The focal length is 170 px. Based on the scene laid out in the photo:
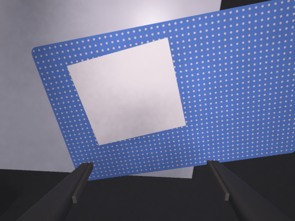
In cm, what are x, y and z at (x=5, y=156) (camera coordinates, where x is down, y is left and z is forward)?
(13.8, 42.5, 52.2)

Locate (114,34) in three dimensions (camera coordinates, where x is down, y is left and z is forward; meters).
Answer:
(-0.176, 0.078, 0.404)

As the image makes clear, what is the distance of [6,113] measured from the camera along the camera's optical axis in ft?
1.562

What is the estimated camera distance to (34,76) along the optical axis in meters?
0.441

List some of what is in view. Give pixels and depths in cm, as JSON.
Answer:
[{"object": "box", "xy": [129, 92], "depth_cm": 40.8}]

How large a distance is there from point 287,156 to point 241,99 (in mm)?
1472

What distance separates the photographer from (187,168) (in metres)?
0.529

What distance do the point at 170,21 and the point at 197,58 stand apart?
0.351 ft

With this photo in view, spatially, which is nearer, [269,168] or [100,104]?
[100,104]

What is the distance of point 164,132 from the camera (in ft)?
1.596

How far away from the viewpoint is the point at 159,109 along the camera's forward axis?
42.1 cm

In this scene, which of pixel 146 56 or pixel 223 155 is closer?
pixel 146 56

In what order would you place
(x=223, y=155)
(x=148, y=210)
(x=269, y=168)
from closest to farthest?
(x=223, y=155), (x=269, y=168), (x=148, y=210)

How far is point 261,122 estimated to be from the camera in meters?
0.473

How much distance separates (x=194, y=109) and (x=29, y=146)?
48.6cm

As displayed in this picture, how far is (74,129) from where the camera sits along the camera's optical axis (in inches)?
19.16

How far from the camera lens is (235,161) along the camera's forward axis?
151.1 cm

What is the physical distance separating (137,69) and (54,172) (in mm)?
1584
